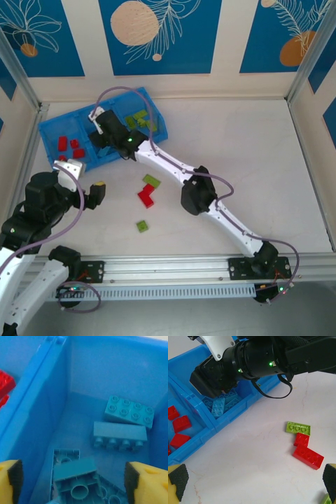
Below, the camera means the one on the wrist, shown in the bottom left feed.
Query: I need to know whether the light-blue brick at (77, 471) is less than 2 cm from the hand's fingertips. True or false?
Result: False.
